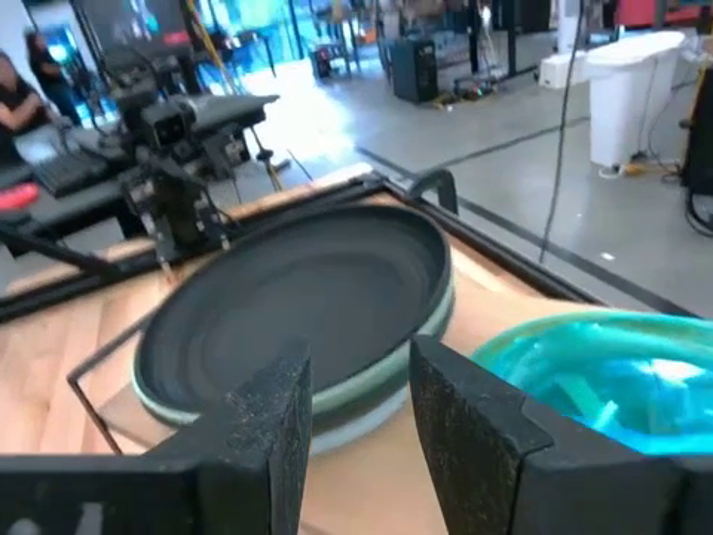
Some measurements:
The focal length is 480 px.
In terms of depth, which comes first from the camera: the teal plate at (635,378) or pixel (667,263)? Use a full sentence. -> Measured from the camera, the closer of the teal plate at (635,378) and pixel (667,263) is the teal plate at (635,378).
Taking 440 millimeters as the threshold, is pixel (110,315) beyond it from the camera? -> yes
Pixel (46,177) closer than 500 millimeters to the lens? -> no
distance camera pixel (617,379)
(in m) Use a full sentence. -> Pixel (617,379) sits 0.250 meters from the camera.
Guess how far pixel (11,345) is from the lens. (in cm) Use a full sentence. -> Measured from the camera, pixel (11,345) is 68.2 centimeters away.
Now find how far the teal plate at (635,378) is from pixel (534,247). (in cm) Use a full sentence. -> A straight line from pixel (534,247) to the teal plate at (635,378) would be 206.6 centimeters long.
